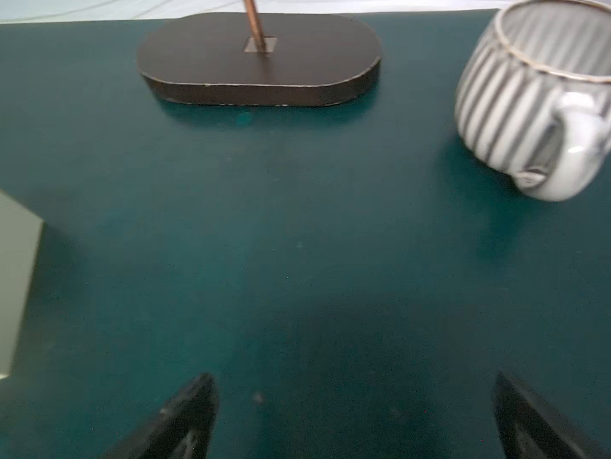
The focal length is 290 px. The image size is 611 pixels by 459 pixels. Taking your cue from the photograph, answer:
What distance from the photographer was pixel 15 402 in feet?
0.51

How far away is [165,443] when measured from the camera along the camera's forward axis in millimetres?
85

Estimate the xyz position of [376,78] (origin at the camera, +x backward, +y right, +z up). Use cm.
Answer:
(-27.0, 7.1, 13.7)

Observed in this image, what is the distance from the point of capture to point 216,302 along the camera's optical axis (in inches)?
6.76

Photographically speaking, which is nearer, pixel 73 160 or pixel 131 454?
pixel 131 454

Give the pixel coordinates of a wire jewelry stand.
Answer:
[259,61]

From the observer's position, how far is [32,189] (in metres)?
0.23

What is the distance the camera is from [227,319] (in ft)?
0.54

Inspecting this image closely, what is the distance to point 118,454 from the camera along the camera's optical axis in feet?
0.26

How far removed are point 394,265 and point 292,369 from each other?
80mm

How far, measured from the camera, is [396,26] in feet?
1.10

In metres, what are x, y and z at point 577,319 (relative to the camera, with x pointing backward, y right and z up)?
(-0.140, 0.152, -0.047)

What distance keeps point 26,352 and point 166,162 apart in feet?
0.44

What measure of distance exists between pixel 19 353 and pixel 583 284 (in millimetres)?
313

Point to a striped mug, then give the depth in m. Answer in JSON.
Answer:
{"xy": [551, 97], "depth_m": 0.137}

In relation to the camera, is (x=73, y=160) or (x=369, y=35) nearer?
(x=73, y=160)

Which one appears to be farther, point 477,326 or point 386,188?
point 386,188

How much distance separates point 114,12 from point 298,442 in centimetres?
48.8

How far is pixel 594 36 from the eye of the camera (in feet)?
0.52
